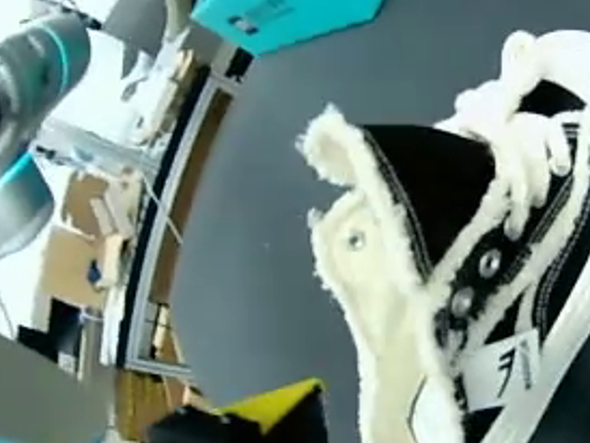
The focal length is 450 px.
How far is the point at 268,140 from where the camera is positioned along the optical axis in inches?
22.92

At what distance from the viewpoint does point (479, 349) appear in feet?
0.517

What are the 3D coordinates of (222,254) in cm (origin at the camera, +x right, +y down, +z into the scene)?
(-9.9, 4.3, 60.2)

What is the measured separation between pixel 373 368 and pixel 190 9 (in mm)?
2214

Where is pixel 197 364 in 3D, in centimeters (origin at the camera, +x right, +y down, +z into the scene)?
(-14.7, 18.9, 59.7)

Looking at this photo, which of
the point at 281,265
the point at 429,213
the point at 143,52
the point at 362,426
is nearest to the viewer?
the point at 429,213

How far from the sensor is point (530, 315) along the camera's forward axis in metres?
0.162

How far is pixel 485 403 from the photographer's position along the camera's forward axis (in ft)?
0.549

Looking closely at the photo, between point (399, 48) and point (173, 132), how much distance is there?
111.5cm

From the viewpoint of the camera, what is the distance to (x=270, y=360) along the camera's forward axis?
1.401 ft

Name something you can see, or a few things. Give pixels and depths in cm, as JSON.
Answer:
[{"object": "shoe", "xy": [504, 259], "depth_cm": 15.4}]

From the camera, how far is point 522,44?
0.558 ft

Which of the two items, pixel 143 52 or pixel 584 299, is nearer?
pixel 584 299

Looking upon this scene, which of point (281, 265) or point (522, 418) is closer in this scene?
point (522, 418)

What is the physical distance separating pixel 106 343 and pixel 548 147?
1.574m

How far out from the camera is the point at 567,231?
6.13 inches

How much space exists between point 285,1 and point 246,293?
33.9cm

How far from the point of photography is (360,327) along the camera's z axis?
222 mm
